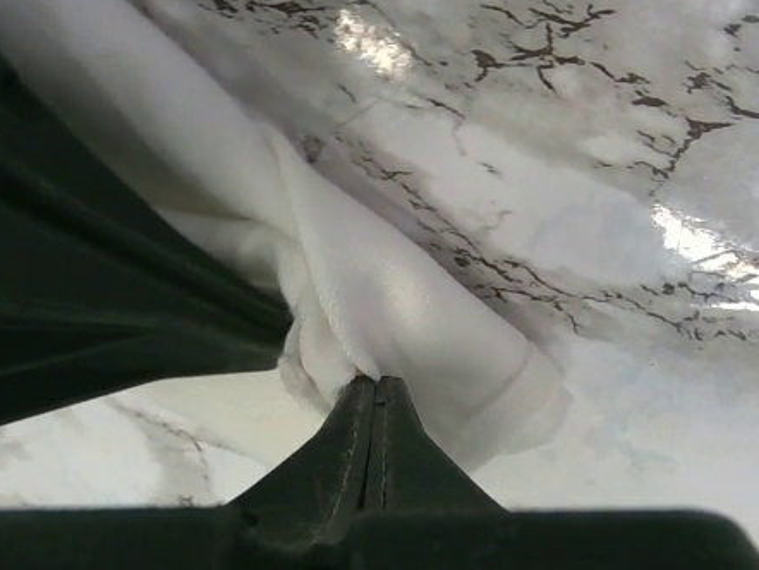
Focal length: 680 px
distance from fingertips to the cloth located at (376, 309)? In cm, please. A rough figure will do. Spell it out.
two centimetres
